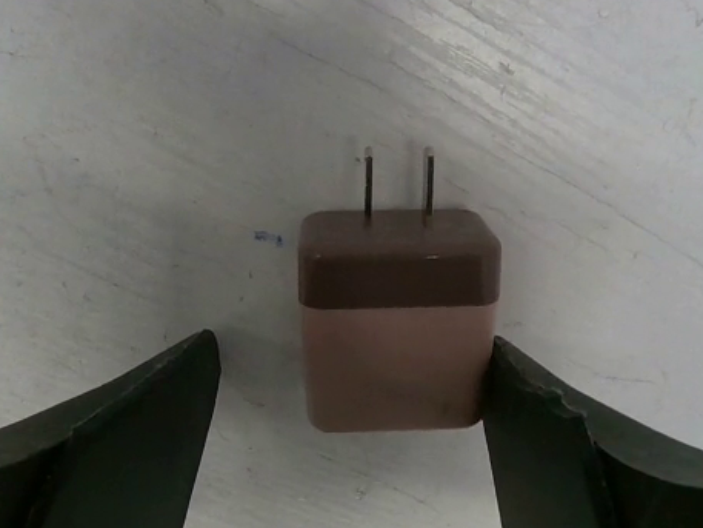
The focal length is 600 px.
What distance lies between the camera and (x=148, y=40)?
0.418 feet

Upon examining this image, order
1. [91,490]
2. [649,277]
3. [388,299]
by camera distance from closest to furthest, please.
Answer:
[91,490] → [388,299] → [649,277]

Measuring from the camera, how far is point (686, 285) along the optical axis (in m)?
0.151

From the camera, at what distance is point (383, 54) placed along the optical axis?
0.426ft

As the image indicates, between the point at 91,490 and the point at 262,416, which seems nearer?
the point at 91,490

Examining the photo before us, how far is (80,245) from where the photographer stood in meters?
0.142

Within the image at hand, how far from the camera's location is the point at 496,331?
0.153 meters

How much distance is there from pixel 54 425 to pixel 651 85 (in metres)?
0.136

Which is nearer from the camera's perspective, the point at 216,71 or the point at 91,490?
the point at 91,490

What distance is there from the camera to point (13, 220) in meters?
0.139

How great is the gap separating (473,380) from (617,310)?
0.049 meters

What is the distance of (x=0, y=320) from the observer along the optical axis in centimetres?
14.7

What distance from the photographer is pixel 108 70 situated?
0.423 ft

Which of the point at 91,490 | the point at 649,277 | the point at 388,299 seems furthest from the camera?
the point at 649,277

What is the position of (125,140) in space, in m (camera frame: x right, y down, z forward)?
(-0.049, -0.027, 0.134)

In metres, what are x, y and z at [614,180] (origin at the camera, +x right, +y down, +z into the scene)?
(0.062, -0.020, 0.141)

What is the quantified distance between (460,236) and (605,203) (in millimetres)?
43

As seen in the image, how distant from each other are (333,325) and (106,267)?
0.058 m

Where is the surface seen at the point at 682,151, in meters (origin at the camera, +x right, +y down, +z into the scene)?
(0.078, -0.026, 0.139)

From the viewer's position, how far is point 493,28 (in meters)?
0.129

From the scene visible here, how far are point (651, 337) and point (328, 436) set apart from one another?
90mm

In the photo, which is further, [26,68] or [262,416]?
[262,416]

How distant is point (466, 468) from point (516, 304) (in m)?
0.051
